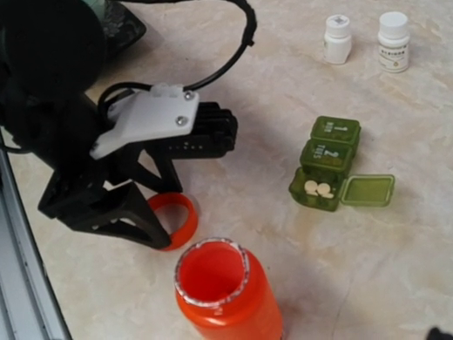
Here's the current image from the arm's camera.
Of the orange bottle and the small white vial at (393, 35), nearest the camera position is the orange bottle.
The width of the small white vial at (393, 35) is 3.1cm.
